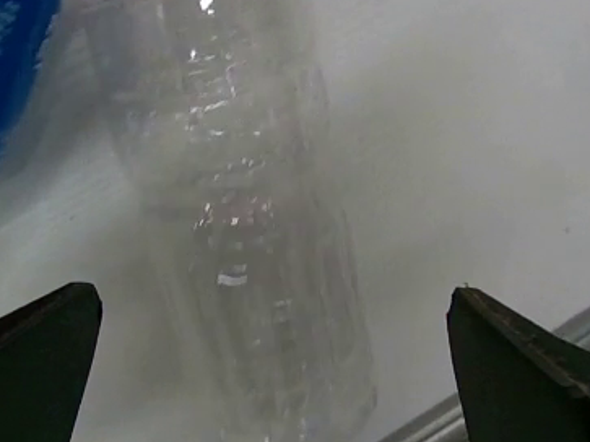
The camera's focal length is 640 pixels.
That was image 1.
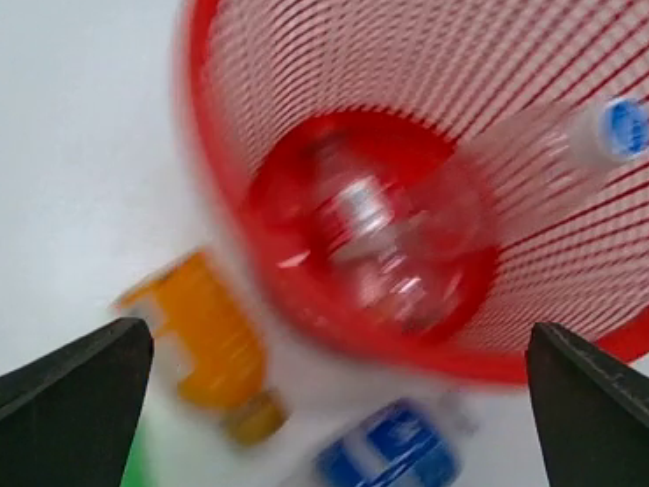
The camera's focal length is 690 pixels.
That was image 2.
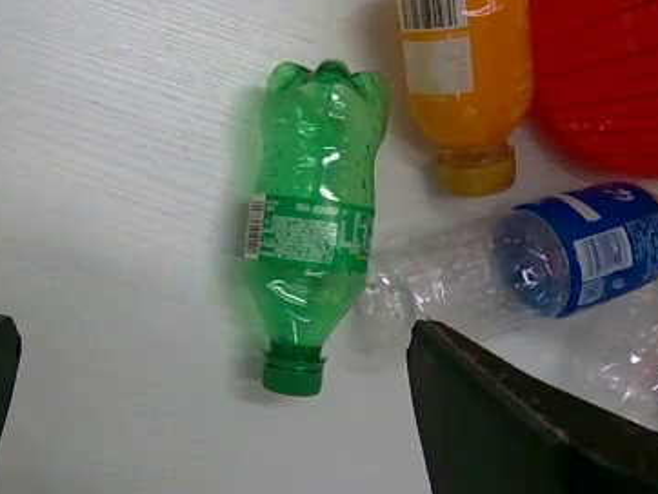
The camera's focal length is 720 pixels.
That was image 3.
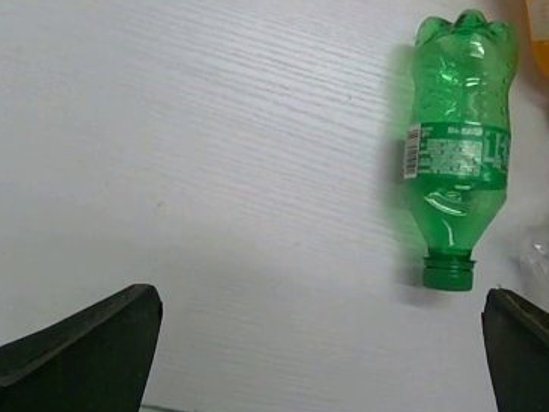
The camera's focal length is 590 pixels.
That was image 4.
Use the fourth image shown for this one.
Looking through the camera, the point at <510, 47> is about 32.7 cm away.
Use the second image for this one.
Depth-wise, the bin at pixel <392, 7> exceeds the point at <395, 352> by 16.7 cm.
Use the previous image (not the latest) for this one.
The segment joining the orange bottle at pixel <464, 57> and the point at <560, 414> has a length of 27.5 cm.
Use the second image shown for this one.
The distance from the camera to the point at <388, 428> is 39.8 cm.
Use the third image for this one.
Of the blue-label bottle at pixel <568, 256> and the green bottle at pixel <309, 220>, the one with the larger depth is the blue-label bottle.
